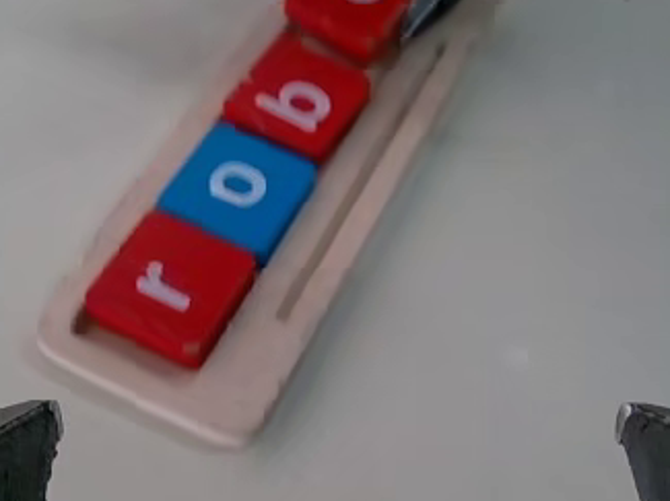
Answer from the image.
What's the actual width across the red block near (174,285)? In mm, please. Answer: The red block near (174,285): about 32 millimeters.
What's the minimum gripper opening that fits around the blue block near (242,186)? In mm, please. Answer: Around 31 millimeters, I'd say.
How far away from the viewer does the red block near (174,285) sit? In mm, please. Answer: Estimated at 188 millimeters.
